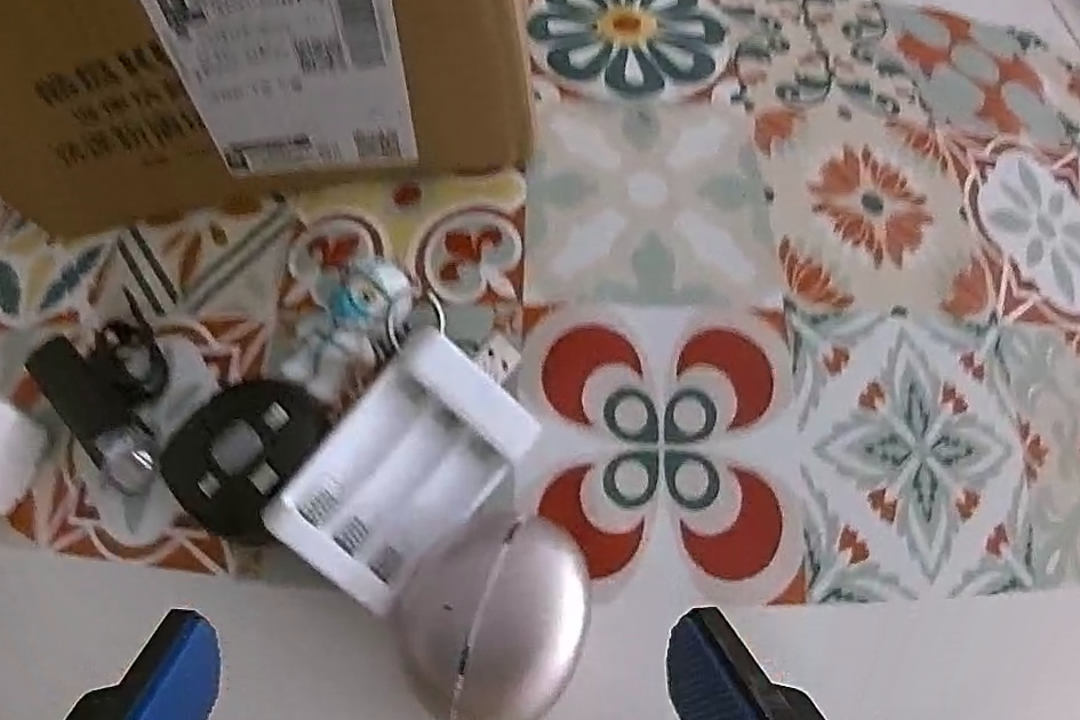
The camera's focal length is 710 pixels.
Toward the pinkish oval mouse at <500, 637>, the cardboard box at <248, 25> must move in the image in this vertical direction: down.
Toward the cardboard box at <248, 25>, the white battery charger at <408, 465> must move in the image in this vertical direction: up.
If the tiled cloth at <888, 288> were picked up and set down at the round black plug at <248, 460>, it would have traveled across the image to the left.
